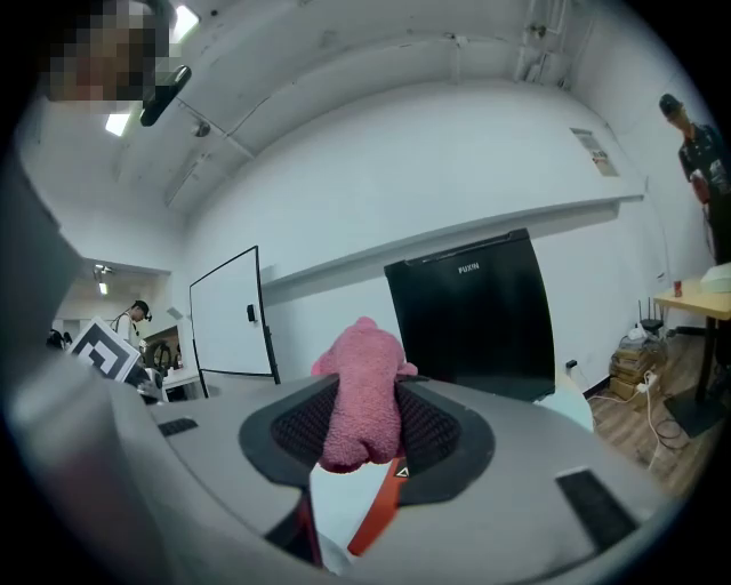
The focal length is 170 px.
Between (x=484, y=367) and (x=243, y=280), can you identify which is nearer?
(x=484, y=367)

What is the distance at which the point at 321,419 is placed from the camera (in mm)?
76

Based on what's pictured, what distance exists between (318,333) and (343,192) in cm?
99.1

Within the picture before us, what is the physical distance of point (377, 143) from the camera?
1.005 m

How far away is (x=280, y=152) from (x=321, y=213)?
0.994 meters

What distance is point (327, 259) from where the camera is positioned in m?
1.047

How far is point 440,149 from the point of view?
0.876 meters

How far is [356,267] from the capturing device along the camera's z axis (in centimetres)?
113.3

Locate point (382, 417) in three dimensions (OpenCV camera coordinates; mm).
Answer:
(9, 71, 82)

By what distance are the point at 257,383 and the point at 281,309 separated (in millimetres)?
815

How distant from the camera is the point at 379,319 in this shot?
1062 millimetres

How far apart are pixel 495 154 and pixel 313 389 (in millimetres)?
1423

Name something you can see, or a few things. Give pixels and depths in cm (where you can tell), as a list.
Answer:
- book (378, 514)
- pink cloth (361, 393): 8.8 cm

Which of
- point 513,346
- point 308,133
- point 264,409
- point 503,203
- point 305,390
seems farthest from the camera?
point 308,133

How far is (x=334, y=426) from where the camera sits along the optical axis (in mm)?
81

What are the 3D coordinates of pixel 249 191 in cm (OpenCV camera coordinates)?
(-115.7, -97.7, 137.7)

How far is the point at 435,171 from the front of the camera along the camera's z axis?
88.0 cm

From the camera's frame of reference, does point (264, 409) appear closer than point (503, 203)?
Yes
